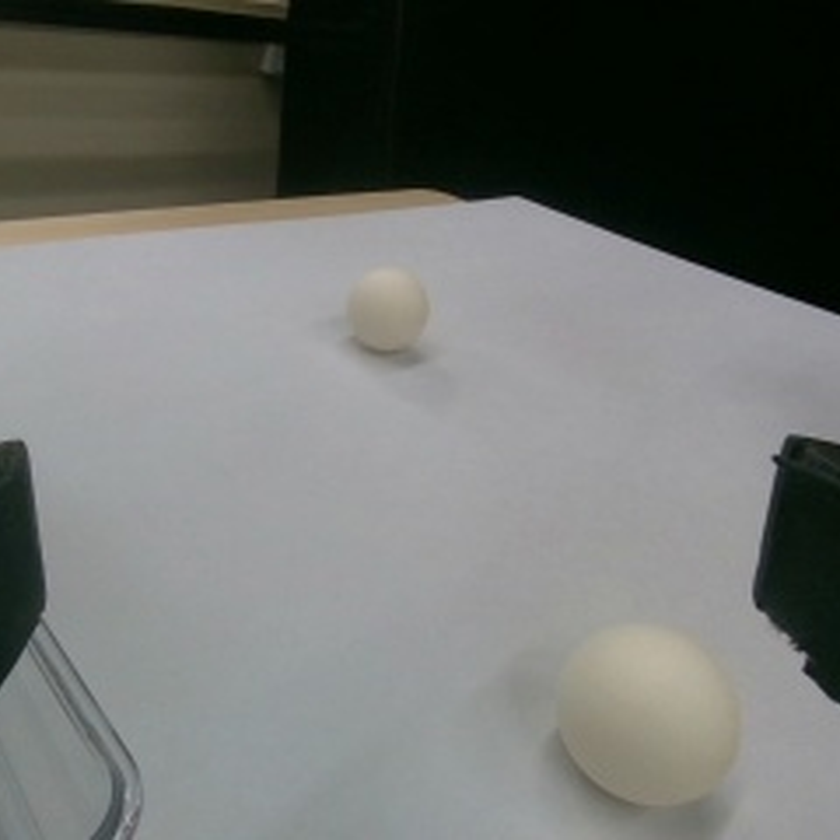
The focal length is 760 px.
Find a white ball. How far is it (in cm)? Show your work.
Location: (649, 701)
Endpoints: (589, 775), (708, 656)
Size in the image = √((708 - 589)² + (775 - 656)²) = 168 px
Physical size ≈ 3.7 cm
Depth = focal length · physical size / size in the image = 760 · 3.7 / 168 = 16.7 cm
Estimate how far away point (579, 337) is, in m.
0.427
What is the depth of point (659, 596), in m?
0.245
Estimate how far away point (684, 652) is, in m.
0.168
